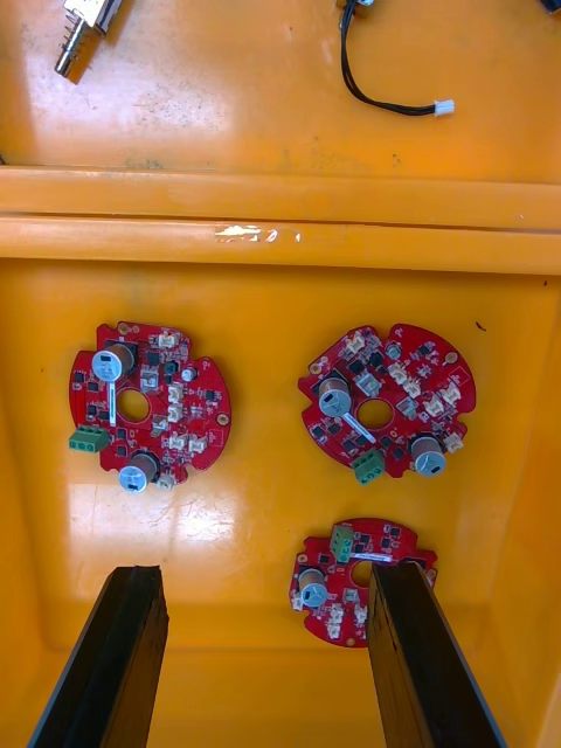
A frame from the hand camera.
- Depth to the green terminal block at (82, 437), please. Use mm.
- About 247 millimeters.
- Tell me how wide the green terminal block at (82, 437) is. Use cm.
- 1.9 centimeters, roughly.
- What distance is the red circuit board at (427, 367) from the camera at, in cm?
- Maybe 23.7 centimeters.
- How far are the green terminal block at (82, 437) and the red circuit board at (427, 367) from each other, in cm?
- ~18.6 centimeters
